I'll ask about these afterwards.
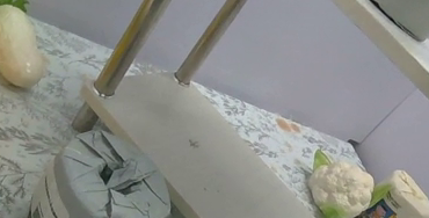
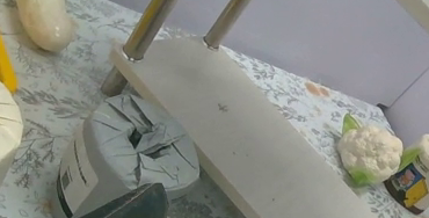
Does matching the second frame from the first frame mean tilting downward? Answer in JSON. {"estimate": "yes"}
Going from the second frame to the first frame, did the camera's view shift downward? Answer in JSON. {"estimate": "no"}
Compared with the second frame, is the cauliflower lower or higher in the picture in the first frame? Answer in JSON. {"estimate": "lower"}
